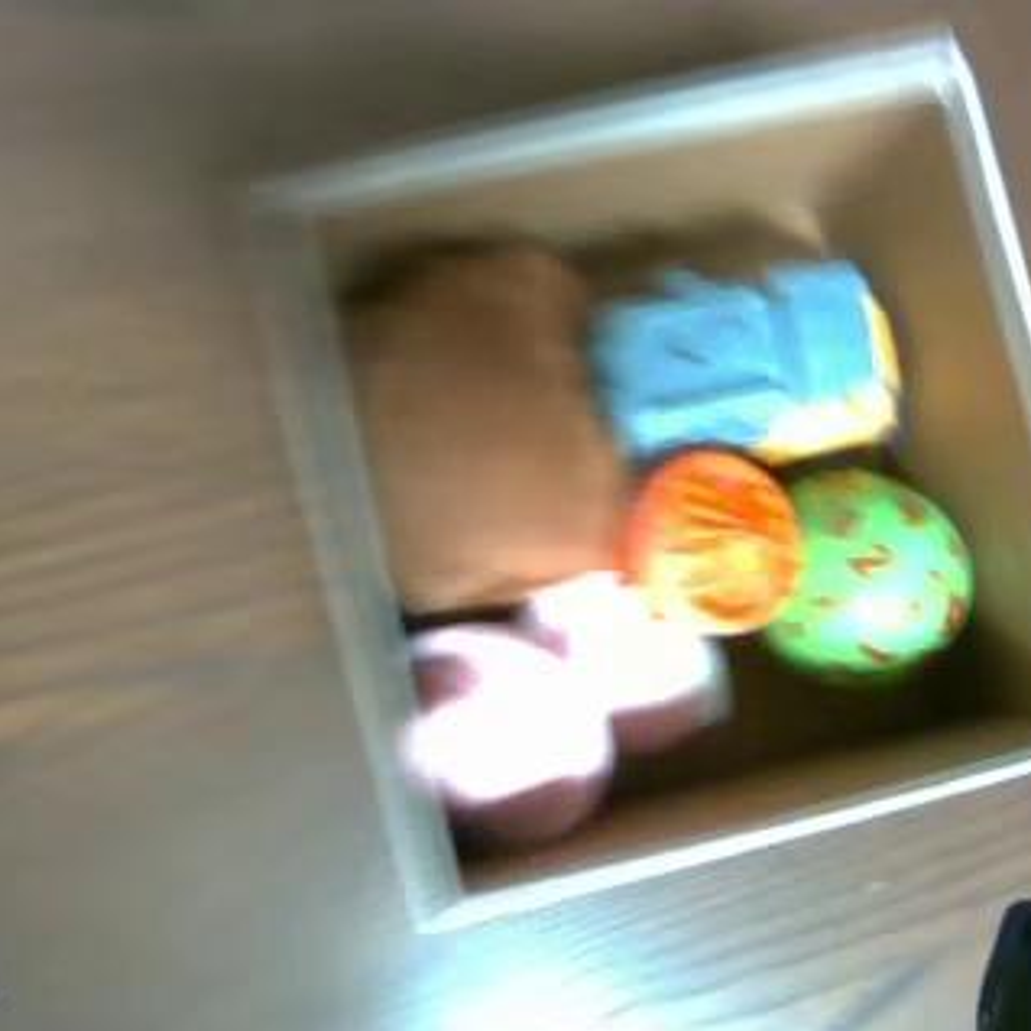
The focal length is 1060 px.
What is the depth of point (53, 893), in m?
0.357
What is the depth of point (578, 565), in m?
0.309
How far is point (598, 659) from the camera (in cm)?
32.2
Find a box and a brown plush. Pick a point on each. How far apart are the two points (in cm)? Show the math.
Box: pixel (828, 141), depth ≈ 31.2 cm
Brown plush: pixel (497, 465), depth ≈ 28.9 cm
Difference in the image plane ≈ 14.1 cm
Depth difference = 31.2 − 28.9 = 2.3 cm
Straight-line distance = √(difference in the image plane² + depth difference²) = √(14.1² + 2.3²) = 14.3 cm
